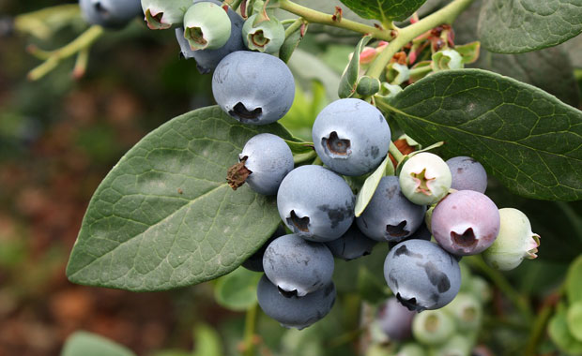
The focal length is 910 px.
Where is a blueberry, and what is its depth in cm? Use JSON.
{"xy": [253, 87], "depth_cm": 16.8}
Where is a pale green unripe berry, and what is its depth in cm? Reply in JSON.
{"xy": [512, 241], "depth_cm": 16.9}
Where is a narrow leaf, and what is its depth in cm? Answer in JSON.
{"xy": [174, 210], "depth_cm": 18.5}
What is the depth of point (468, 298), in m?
0.258
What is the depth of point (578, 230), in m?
0.239
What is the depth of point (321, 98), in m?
0.271
